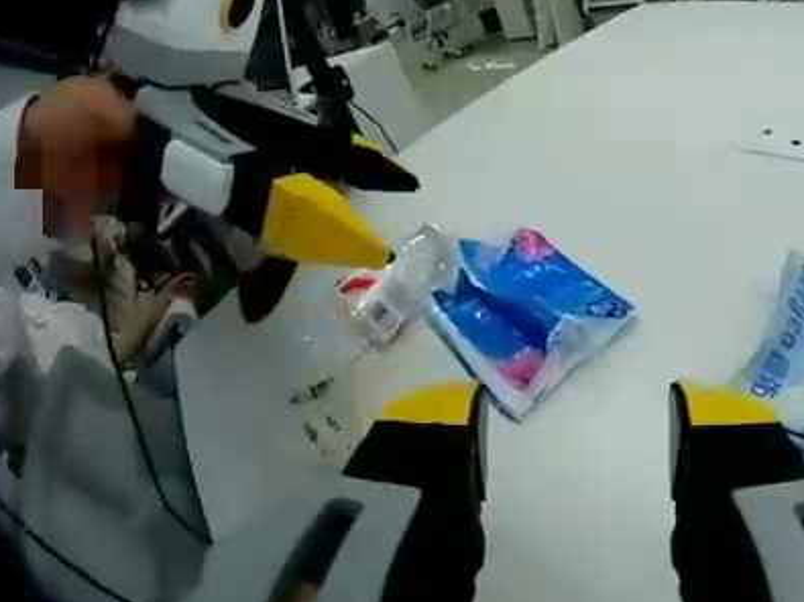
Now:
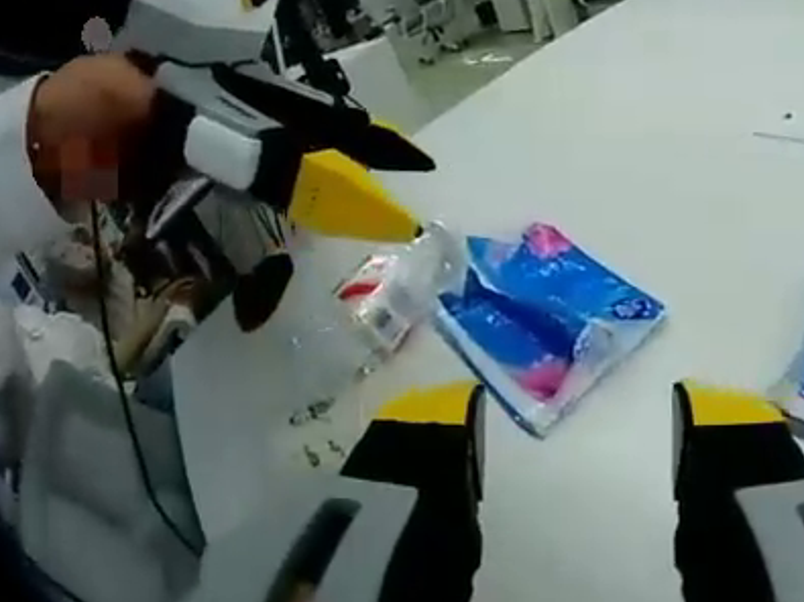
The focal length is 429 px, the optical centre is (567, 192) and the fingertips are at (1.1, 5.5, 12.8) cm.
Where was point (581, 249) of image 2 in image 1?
[563, 253]
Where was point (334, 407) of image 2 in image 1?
[333, 386]
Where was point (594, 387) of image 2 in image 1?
[566, 378]
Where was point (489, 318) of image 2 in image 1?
[477, 314]
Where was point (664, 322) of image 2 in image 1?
[634, 321]
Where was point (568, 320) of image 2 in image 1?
[546, 316]
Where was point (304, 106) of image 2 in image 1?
[285, 127]
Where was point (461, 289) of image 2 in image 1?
[452, 288]
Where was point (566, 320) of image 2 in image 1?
[545, 316]
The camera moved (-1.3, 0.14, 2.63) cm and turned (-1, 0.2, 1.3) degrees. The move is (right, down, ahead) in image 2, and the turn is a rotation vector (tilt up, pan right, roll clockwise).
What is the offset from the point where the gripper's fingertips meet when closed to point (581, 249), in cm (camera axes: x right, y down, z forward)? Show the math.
In image 1: (563, 253)
Lens distortion: small
Corrected for the turn = (563, 253) rotated by (1, -0.2, -1.3) degrees = (563, 245)
Parallax in x = 563 - 581 = -18 px
Pixels from centre = 563 - 567 = -4 px
Depth = (focal length * move right - pixels from centre * move ahead) / parallax = (429 * (-1.3) - (-4) * 2.63) / (-18) = (-557.7 - (-10.52)) / (-18) = -547.18 / (-18) = 30.4 cm
Right of the camera = (x - centre x) * depth / focal length = (581 - 567) * 30.4 / 429 = 1.0 cm
Down from the camera = (y - centre y) * depth / focal length = (249 - 192) * 30.4 / 429 = 4.0 cm
Offset = (right, down, depth) - fingertips = (1.0, 4.0, 30.4) - (1.1, 5.5, 12.8) = (-0.1, -1.5, 17.6) cm
If I closed now, would that point be between the fingertips? no
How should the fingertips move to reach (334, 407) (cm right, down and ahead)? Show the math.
In image 1: (333, 386)
Lens distortion: too large to triangulate
Depth by eye ≈ 17.3 cm
Right of the camera ≈ -11.7 cm
Down from the camera ≈ 10.9 cm
Offset = (right, down, depth) - fingertips = (-11.7, 10.9, 17.3) - (1.1, 5.5, 12.8) = (-12.8, 5.4, 4.5) cm
If I closed now, would that point be between the fingertips? no
